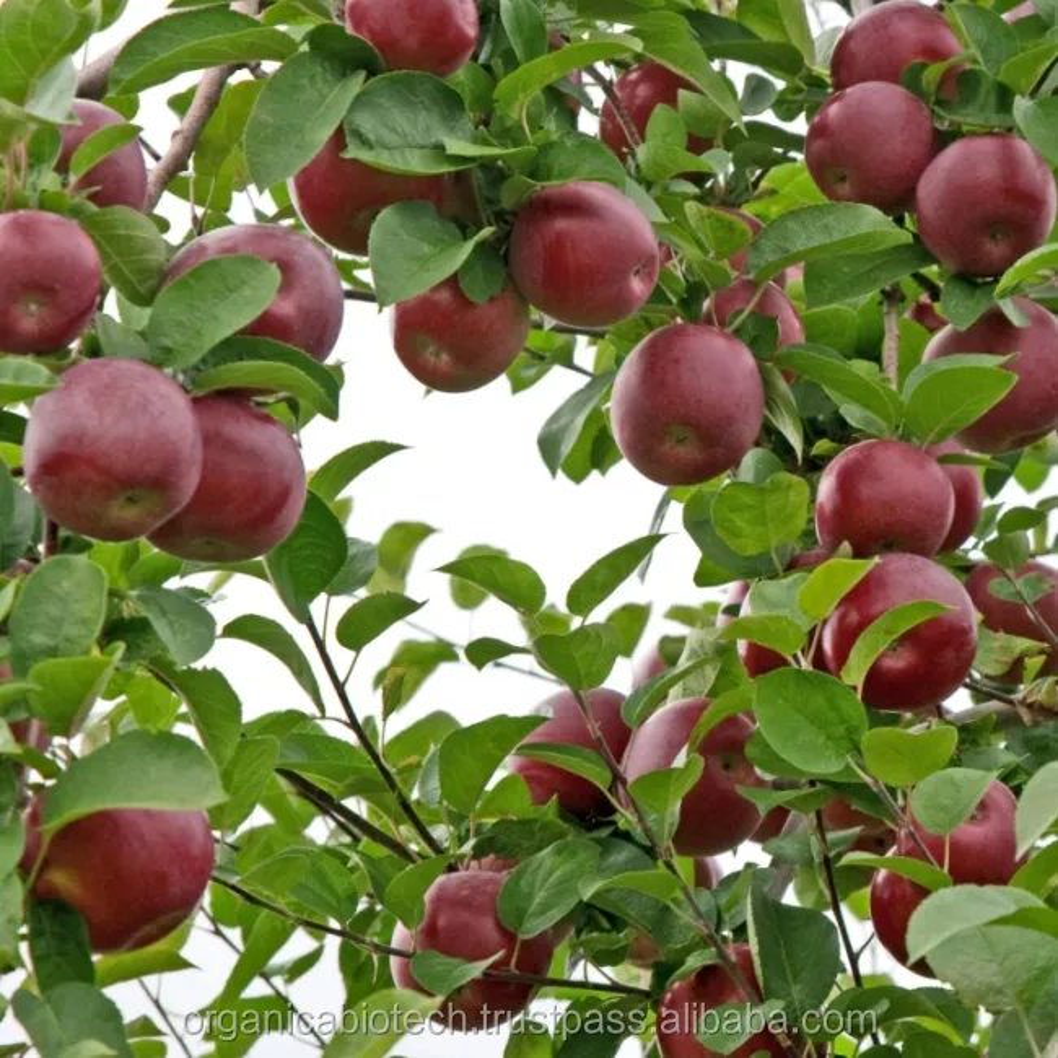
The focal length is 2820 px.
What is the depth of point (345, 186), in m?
1.305
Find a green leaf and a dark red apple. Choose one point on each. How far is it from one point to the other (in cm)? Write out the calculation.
Green leaf: pixel (134, 780), depth: about 107.4 cm
Dark red apple: pixel (122, 871), depth: about 113.6 cm
Difference across the image: about 4.4 cm
Depth difference = 113.6 - 107.4 = 6.2 cm
Total distance = sqrt(difference across the image^2 + depth difference^2) = sqrt(4.4^2 + 6.2^2) = 7.6 cm
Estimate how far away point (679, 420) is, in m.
1.401
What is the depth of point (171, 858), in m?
1.157
